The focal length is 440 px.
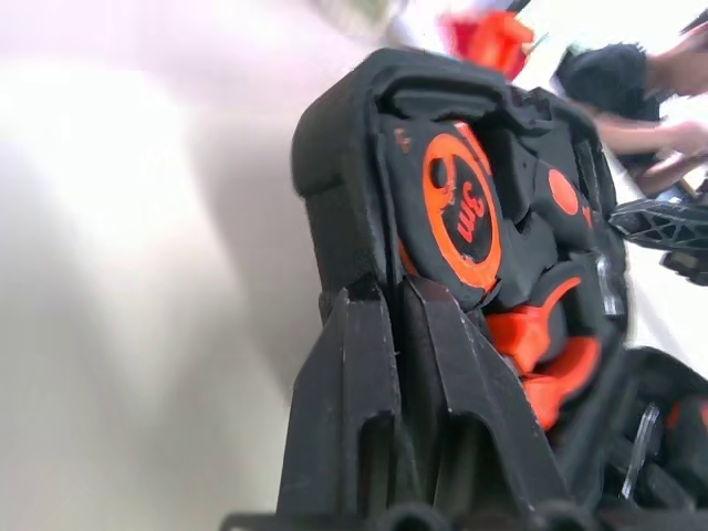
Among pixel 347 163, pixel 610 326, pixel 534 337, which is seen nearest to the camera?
pixel 347 163

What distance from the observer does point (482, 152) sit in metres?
0.146

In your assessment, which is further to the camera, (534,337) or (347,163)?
(534,337)

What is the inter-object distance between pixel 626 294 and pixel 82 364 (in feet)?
0.724

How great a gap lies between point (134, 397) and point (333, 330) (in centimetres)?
6.0

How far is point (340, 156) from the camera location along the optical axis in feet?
0.326

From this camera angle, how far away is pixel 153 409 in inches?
4.13

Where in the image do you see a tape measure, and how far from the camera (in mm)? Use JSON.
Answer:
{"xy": [459, 211], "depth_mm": 120}

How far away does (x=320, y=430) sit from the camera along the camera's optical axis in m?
0.060

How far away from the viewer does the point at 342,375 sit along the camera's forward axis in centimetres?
6.5

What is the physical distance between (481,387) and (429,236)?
0.050 m

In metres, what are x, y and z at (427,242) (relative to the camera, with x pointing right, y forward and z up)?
(0.018, 0.105, 0.006)

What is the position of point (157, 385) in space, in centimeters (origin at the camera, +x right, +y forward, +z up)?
(-4.9, 10.8, -3.0)

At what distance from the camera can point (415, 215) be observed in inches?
4.10

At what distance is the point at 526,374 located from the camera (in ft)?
0.443

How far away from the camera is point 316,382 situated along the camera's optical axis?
0.214 ft

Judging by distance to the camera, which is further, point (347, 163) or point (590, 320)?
point (590, 320)

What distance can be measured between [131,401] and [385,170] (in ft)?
0.264
